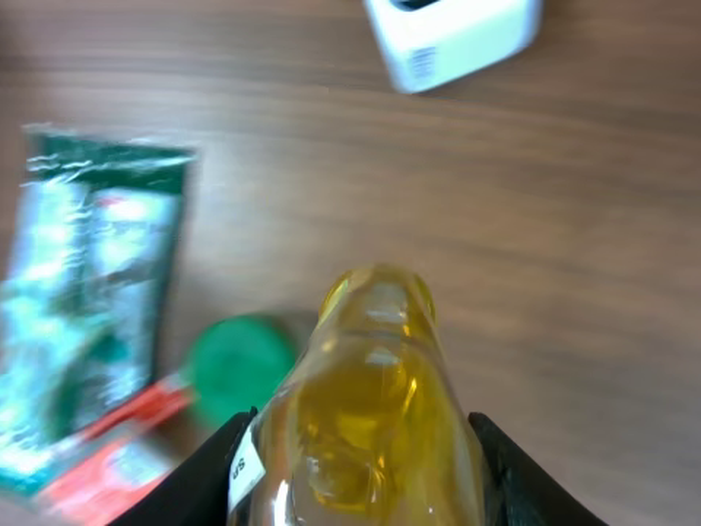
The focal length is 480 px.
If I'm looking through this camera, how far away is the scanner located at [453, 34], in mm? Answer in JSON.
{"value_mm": 279}
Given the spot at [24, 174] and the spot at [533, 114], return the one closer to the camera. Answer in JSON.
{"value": "spot at [533, 114]"}
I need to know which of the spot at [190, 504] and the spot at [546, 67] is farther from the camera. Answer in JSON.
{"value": "spot at [546, 67]"}
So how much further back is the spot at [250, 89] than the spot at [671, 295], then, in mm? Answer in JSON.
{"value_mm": 71}
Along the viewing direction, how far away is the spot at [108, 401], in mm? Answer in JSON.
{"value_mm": 368}
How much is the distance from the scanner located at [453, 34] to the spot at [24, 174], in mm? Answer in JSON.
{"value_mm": 370}
